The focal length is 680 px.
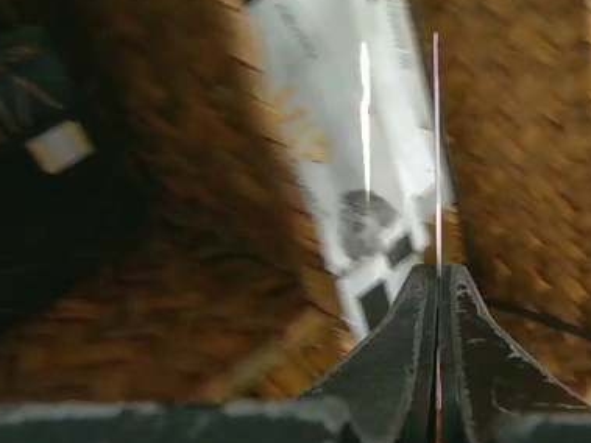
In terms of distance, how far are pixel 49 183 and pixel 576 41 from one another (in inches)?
5.62

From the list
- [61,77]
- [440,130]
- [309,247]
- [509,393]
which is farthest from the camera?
[440,130]

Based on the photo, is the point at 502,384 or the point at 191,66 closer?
the point at 502,384

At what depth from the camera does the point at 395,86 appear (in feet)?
0.729

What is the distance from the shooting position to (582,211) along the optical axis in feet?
0.694

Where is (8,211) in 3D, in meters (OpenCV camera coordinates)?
(-0.060, -0.003, 0.164)

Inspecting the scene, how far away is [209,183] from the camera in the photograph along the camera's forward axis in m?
0.163

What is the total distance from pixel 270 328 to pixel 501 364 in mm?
63

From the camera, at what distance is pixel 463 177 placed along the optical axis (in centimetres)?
25.7

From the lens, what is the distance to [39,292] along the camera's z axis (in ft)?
0.562

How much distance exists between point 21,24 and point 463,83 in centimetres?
13.7

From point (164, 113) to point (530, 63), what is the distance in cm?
11.3

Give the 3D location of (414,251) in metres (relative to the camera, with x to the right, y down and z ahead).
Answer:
(0.043, 0.011, 0.241)

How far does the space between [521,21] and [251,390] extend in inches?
5.35

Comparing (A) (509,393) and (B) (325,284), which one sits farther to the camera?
(B) (325,284)

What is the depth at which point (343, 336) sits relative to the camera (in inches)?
5.72

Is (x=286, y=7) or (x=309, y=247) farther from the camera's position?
(x=286, y=7)

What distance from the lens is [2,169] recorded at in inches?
6.35

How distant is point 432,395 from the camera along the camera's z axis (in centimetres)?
8.9

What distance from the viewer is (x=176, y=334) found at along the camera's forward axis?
0.149m

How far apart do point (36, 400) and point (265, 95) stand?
7.5 centimetres

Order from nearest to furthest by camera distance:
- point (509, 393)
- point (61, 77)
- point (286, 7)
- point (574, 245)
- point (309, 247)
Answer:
point (509, 393) → point (309, 247) → point (61, 77) → point (286, 7) → point (574, 245)

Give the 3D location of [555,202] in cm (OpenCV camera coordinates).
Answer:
(8.9, -0.6, 22.0)
